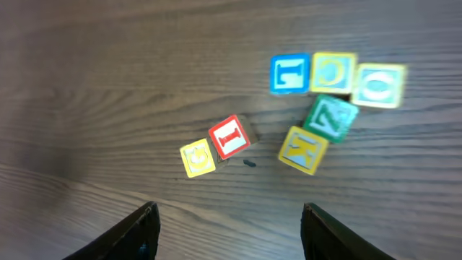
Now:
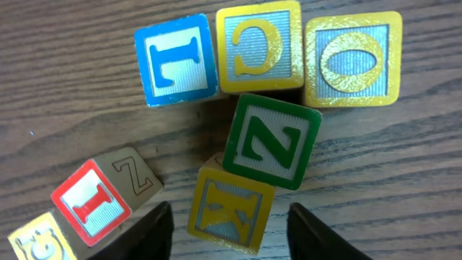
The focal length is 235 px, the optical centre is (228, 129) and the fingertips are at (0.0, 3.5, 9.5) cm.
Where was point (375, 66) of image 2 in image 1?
[388, 89]
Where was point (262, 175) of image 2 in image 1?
[322, 134]
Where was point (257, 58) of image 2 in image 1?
[330, 77]
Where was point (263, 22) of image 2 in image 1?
[337, 61]
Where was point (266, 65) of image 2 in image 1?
[334, 81]
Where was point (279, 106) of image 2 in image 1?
[337, 101]
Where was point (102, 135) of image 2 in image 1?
[229, 107]
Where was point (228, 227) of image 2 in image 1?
[300, 158]
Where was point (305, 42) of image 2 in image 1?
[356, 73]
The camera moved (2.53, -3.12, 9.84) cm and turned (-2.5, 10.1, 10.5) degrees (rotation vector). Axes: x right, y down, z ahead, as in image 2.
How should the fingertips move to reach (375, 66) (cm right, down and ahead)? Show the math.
Match in image 1: (388, 89)
Lens distortion: small
Without the rotation = (388, 89) rotated by (2.5, -10.1, -10.5) degrees = (325, 60)
Parallax in x = 325 − 375 = -50 px
Pixels from centre = 325 − 228 = 97 px
Depth = (focal length × move right − pixels from centre × move ahead) ÷ parallax = (235 × 2.53 − 97 × 9.84) ÷ (-50) = (594.55 − 954.48) ÷ (-50) = -359.93 ÷ (-50) = 7.2 cm
Right of the camera = (x − centre x) × depth ÷ focal length = (375 − 228) × 7.2 ÷ 235 = 4.5 cm
Down from the camera = (y − centre y) × depth ÷ focal length = (66 − 129) × 7.2 ÷ 235 = -1.9 cm
From the fingertips = (right, down, depth) − fingertips = (4.5, -1.9, 7.2) − (0.0, 3.5, 9.5) = (4.5, -5.4, -2.3) cm
Between the fingers? no
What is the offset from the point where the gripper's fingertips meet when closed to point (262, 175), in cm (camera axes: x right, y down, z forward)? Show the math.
Match in image 1: (322, 134)
Lens distortion: small
Without the rotation = (322, 134) rotated by (2.5, -10.1, -10.5) degrees = (275, 111)
Parallax in y = 111 − 175 = -64 px
Pixels from centre = 111 − 129 = -18 px
Depth = (focal length × move down − pixels from centre × move ahead) ÷ parallax = (235 × (-3.12) − (-18) × 9.84) ÷ (-64) = (-733.2 − (-177.12)) ÷ (-64) = -556.08 ÷ (-64) = 8.7 cm
Right of the camera = (x − centre x) × depth ÷ focal length = (262 − 228) × 8.7 ÷ 235 = 1.3 cm
Down from the camera = (y − centre y) × depth ÷ focal length = (175 − 129) × 8.7 ÷ 235 = 1.7 cm
From the fingertips = (right, down, depth) − fingertips = (1.3, 1.7, 8.7) − (0.0, 3.5, 9.5) = (1.3, -1.8, -0.8) cm
Between the fingers? no
